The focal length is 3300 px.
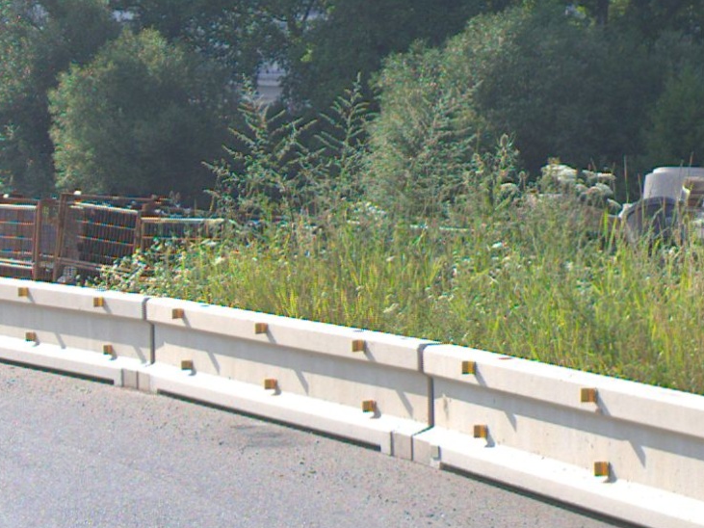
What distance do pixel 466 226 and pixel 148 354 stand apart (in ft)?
6.35

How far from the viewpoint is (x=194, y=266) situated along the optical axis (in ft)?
61.3

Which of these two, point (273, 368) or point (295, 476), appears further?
point (273, 368)

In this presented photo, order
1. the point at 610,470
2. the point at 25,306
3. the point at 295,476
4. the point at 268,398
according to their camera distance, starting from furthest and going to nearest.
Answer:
the point at 25,306
the point at 268,398
the point at 295,476
the point at 610,470

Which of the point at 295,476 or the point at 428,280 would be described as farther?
the point at 428,280

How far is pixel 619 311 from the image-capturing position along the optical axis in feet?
45.8

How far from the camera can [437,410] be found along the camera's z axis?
14474mm

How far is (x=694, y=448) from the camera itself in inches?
461

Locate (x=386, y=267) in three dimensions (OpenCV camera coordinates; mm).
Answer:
(181, 16, 17427)

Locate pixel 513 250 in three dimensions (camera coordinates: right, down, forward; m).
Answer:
(0.85, -0.07, 17.39)

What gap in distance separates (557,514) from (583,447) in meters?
0.38

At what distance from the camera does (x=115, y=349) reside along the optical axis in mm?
19102

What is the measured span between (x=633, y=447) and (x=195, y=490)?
1.93 m

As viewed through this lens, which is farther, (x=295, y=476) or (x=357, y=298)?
(x=357, y=298)

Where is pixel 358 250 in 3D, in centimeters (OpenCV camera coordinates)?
(4, -8, 1756)

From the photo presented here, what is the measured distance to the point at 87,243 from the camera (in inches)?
859

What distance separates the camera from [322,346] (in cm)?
1574

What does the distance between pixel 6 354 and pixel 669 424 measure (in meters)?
9.32

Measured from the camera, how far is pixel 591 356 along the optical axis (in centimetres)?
1372

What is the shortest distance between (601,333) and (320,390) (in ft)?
8.39

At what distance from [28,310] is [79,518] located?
797cm

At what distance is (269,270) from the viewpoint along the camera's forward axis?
17651 millimetres

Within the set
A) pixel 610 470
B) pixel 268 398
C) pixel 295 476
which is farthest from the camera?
pixel 268 398
